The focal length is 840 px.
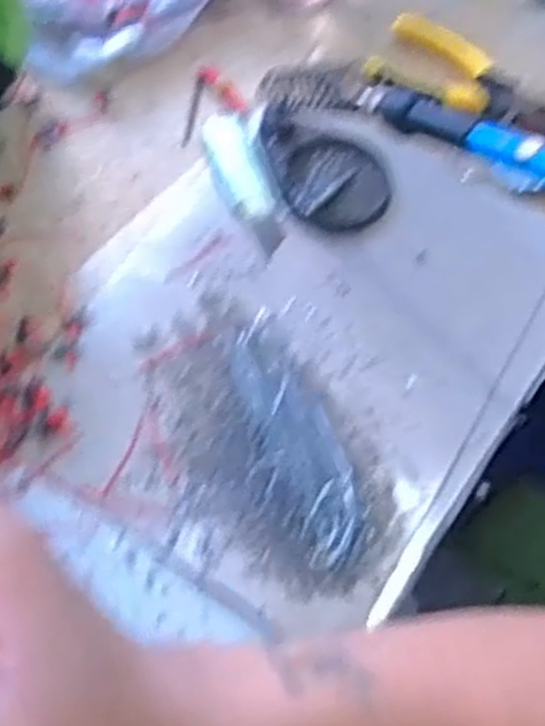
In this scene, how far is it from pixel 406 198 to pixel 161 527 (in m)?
0.239

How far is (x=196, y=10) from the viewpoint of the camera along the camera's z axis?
1.777ft

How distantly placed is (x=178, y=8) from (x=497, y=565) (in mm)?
812

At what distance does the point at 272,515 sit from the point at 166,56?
0.321 m

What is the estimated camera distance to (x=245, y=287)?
47.4 cm

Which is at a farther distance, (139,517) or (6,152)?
(6,152)

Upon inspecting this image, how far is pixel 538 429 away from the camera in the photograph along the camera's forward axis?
76.9cm

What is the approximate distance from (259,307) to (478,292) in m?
0.125

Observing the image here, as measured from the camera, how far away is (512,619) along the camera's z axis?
0.987 ft

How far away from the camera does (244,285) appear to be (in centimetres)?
47.4

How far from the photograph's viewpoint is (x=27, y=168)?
507 millimetres

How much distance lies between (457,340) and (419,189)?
0.101 m

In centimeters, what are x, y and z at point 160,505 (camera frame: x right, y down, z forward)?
(-5.4, 6.7, 41.5)

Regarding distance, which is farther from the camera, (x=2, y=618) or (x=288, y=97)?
(x=288, y=97)

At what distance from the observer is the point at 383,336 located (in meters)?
0.462

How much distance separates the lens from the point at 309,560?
15.88 inches

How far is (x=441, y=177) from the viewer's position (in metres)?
0.505

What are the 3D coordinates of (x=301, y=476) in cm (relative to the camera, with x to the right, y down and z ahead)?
(1.4, 5.4, 42.4)

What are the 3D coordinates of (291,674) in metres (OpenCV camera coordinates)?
(0.005, 0.082, 0.236)

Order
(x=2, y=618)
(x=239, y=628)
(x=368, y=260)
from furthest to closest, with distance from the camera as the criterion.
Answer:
(x=368, y=260)
(x=239, y=628)
(x=2, y=618)

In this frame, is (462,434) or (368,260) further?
(368,260)

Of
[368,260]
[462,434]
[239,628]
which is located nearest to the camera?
[239,628]

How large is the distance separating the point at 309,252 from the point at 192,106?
134 mm
